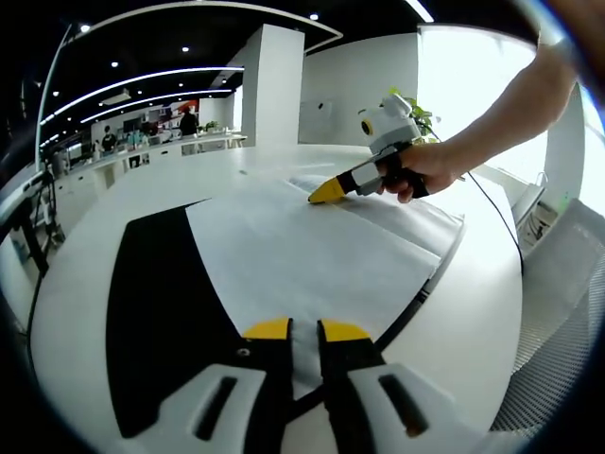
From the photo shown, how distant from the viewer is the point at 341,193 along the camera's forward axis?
0.835 ft

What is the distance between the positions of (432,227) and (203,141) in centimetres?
254.6

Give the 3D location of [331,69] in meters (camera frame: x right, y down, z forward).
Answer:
(0.472, -2.857, 2.754)

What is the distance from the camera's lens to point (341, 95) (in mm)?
2782

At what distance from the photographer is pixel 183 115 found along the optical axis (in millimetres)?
3289

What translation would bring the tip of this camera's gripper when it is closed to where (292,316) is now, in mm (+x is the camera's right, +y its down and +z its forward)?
(-12, 2, 11)

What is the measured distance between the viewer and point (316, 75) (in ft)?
9.998

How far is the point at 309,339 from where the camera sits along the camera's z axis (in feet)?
0.365

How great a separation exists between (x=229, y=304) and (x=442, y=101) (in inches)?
110.60

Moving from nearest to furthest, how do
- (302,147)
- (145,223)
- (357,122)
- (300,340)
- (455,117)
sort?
(300,340)
(145,223)
(302,147)
(455,117)
(357,122)

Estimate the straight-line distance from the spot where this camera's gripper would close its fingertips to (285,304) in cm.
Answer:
2.7

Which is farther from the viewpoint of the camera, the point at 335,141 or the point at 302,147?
the point at 335,141

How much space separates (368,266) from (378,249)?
0.095ft

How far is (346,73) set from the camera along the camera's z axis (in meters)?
2.560

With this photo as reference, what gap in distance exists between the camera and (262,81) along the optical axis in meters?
2.201

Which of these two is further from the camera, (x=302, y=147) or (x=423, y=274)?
(x=302, y=147)

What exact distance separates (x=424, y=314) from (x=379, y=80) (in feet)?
10.463

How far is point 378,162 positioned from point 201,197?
0.294m

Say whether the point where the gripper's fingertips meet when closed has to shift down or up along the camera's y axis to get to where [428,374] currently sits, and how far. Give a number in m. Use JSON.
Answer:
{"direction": "down", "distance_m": 0.035}

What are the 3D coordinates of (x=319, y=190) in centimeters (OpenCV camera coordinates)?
(1.8, -4.9, 26.3)

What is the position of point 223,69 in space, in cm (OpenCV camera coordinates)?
(-207.8, -401.5, 355.9)

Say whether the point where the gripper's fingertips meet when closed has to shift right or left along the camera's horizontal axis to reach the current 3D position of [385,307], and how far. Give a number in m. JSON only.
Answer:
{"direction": "right", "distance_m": 0.056}

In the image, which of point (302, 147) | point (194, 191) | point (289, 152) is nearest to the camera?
point (194, 191)

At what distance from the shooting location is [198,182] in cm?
40.6

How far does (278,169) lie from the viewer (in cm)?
51.1

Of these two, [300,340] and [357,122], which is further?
[357,122]
